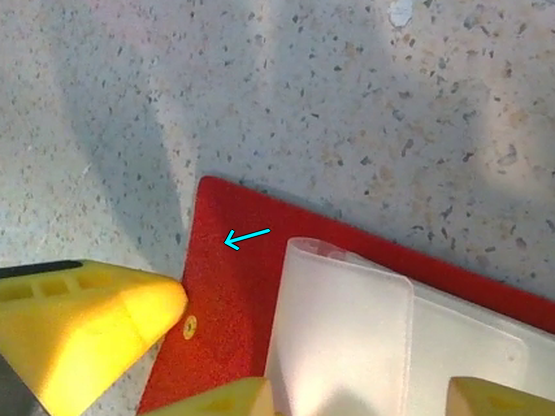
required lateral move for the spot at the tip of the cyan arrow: Left
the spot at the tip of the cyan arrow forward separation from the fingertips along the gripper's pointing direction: 8 cm
